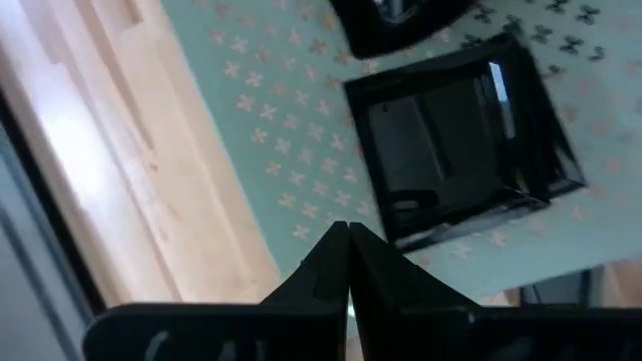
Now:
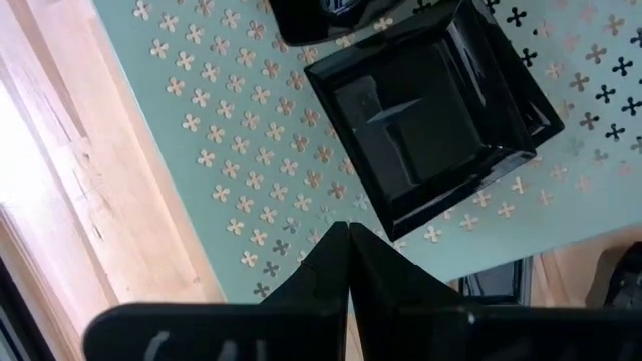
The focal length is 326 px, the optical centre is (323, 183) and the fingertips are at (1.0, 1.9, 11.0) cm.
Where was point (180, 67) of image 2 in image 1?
[249, 84]
